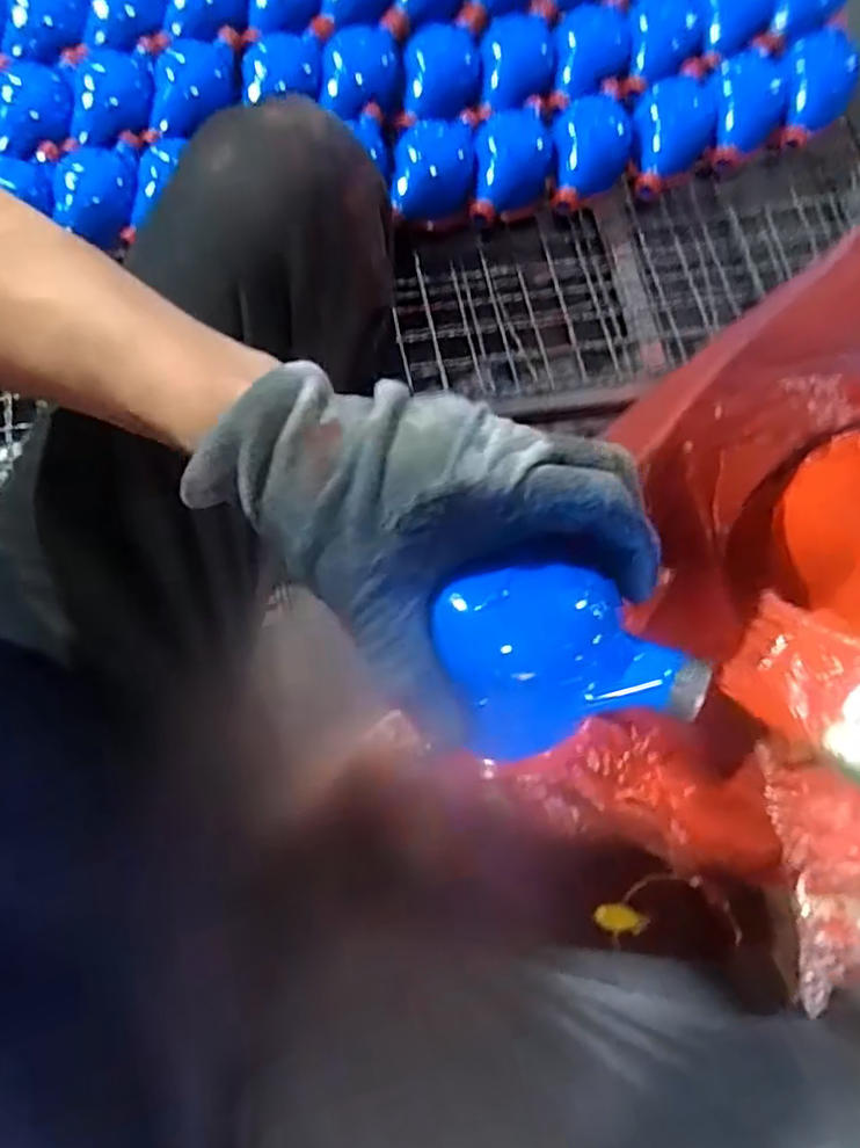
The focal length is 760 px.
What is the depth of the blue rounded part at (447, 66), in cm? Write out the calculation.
Edge pixels: (442, 24), (442, 119)
Physical size ≈ 10.2 cm
Size in the image = 119 - 24 = 95 px
Distance = focal length * physical size / size in the image = 760 * 10.2 / 95 = 81.6 cm
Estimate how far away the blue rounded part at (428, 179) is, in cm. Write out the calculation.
Edge pixels: (433, 120), (433, 223)
Physical size ≈ 10.6 cm
Size in the image = 223 - 120 = 103 px
Distance = focal length * physical size / size in the image = 760 * 10.6 / 103 = 78.2 cm
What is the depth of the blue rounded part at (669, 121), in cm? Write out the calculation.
Edge pixels: (675, 76), (675, 176)
Physical size ≈ 10.5 cm
Size in the image = 176 - 76 = 100 px
Distance = focal length * physical size / size in the image = 760 * 10.5 / 100 = 79.8 cm
